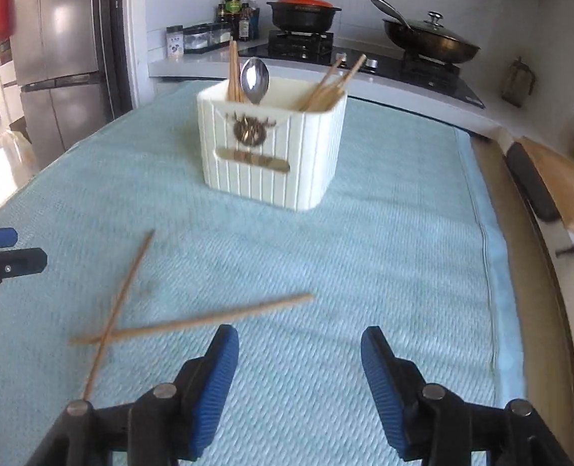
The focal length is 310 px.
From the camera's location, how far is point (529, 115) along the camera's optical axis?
785mm

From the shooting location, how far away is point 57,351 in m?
0.214

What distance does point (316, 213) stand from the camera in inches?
14.97

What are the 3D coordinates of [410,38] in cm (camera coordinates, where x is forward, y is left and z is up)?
(70.8, -34.5, 56.7)

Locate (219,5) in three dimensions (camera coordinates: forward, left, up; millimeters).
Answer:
(980, 283, 928)

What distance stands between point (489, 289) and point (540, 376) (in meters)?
0.121

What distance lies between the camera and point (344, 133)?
0.557m

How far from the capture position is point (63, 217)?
1.161 ft

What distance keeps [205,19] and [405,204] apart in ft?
3.667

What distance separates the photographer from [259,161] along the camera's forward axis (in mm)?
345

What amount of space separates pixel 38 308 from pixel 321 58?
925mm

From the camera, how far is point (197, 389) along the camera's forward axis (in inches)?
3.03

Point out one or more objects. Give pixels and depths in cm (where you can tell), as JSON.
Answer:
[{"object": "steel fridge", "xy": [56, 28]}, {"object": "black hob", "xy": [353, 58]}, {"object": "white counter", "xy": [202, 66], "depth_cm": 77.8}]

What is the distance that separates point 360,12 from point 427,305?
1218 millimetres

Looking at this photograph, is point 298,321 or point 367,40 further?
point 367,40

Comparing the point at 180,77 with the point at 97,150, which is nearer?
the point at 97,150

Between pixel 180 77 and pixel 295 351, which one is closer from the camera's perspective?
pixel 295 351

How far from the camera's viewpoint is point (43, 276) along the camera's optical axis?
278 mm
